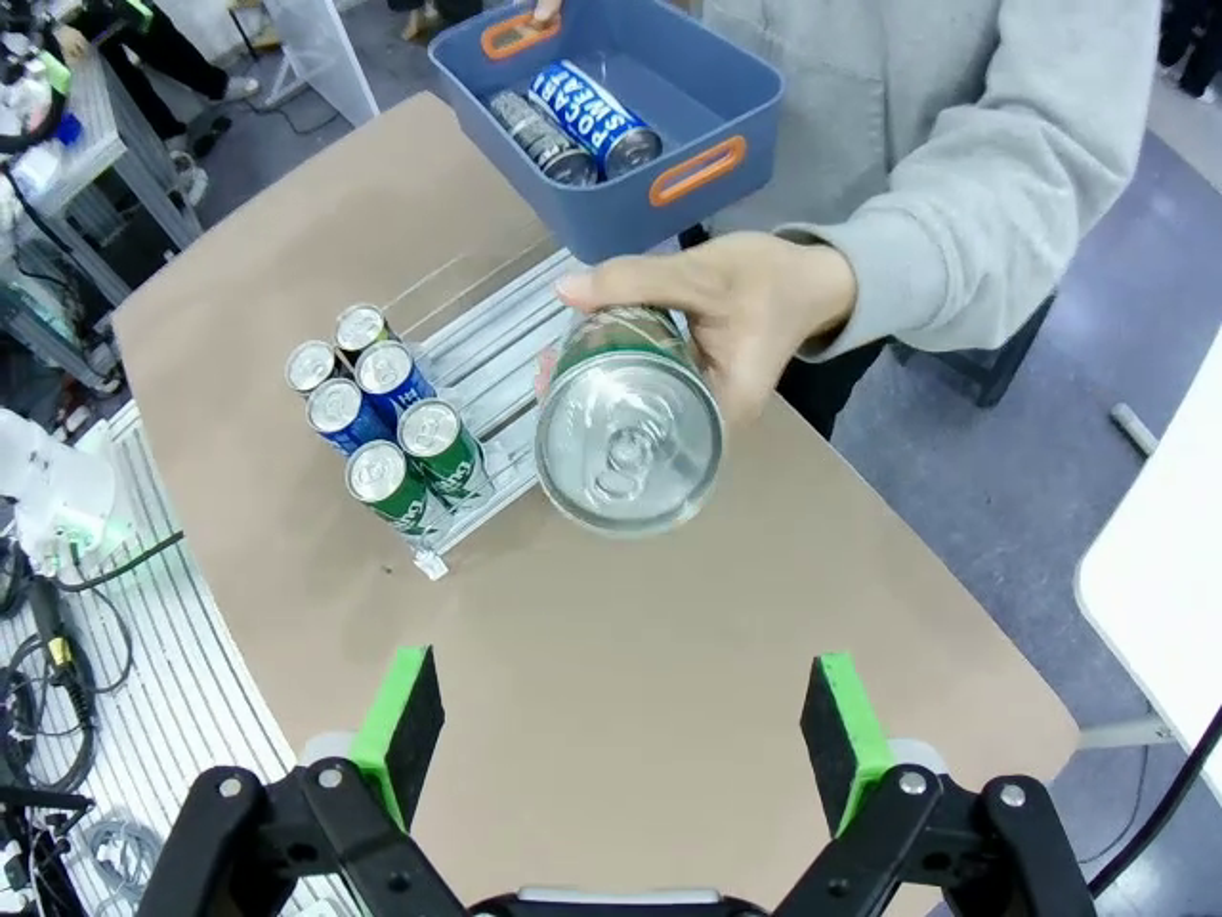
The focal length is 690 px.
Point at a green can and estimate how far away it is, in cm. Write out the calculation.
Position in the image: (384, 482)
Endpoints: (376, 513), (413, 476)
Span in the image = sqrt((413 - 376)^2 + (513 - 476)^2) = 52 px
Real span ≈ 4.1 cm
Depth = focal length * real span / span in the image = 690 * 4.1 / 52 = 54.4 cm
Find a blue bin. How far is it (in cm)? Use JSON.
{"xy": [707, 94], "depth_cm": 50.0}
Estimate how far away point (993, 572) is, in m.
1.45
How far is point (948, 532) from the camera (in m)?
1.50
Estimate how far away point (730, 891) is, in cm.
50.5
